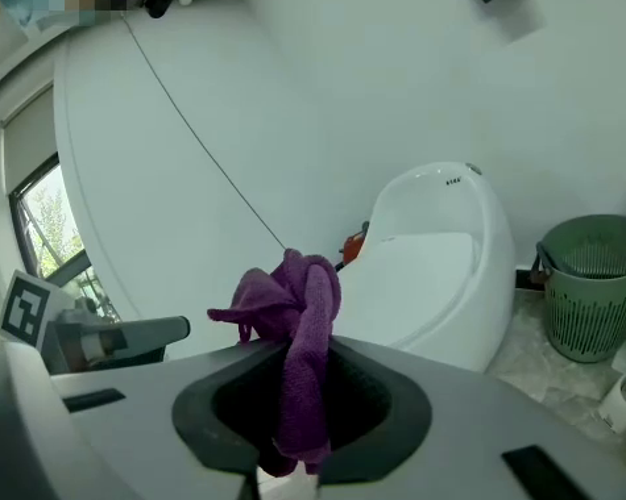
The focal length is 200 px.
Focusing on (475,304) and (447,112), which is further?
(447,112)

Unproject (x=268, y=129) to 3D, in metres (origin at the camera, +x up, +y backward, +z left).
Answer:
(0.684, -0.998, 0.253)

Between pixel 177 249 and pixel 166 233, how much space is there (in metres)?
0.095

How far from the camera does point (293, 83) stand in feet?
3.409

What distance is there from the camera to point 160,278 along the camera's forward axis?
32.69 inches

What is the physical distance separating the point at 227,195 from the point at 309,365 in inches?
39.77

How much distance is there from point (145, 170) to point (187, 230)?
1.302 feet

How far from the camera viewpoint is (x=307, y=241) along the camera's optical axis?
43.54 inches

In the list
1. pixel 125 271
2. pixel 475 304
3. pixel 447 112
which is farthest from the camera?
pixel 125 271

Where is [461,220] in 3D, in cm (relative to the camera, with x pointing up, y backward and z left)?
(6.8, -42.4, -36.7)

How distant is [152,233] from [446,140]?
137.2cm

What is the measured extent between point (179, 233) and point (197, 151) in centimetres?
43.3

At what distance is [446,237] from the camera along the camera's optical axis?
45.1 cm

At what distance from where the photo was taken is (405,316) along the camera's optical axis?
1.110 feet

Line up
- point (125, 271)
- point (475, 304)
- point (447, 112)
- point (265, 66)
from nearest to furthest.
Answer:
point (475, 304) → point (447, 112) → point (125, 271) → point (265, 66)

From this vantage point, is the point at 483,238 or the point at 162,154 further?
the point at 162,154

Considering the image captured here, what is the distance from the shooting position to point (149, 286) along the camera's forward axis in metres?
0.809

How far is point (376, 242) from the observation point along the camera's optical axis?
2.158 feet

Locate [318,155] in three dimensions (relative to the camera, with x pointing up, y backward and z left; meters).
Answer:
(0.564, -1.115, -0.034)

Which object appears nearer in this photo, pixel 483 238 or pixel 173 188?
pixel 483 238

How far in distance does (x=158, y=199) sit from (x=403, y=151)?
47.82 inches

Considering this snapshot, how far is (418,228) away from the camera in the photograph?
54.6cm

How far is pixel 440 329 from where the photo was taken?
292mm
